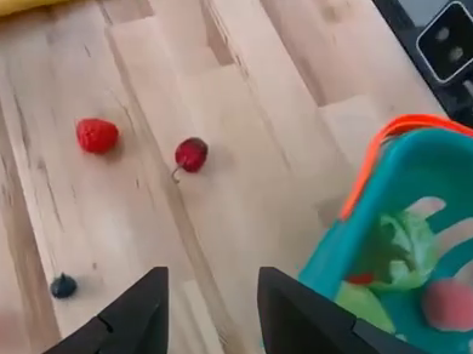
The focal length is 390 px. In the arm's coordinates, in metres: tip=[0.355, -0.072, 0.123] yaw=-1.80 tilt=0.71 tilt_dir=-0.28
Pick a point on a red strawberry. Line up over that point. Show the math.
Red strawberry: at (97, 131)
Spot straight below the gripper: (193, 331)
Error right in the image ≈ -0.063 m
Error up in the image ≈ 0.124 m
Image right, in the arm's axes = (cos(yaw), sin(yaw)) = (cos(-1.80), sin(-1.80)) = (-0.227, -0.974)
Image up, in the arm's axes = (-sin(yaw), cos(yaw)) = (0.974, -0.227)
Move = error right × image right + error up × image up = -0.063 × (-0.227, -0.974) + 0.124 × (0.974, -0.227) = (0.135, 0.033) m
Goal = tip + move = (0.355, -0.072) + (0.135, 0.033) = (0.490, -0.039) m
Length of the move = √(0.135² + 0.033²) = 0.139 m
Lined up to begin with (within 0.02 m)? 0.139 ≥ 0.02, so no
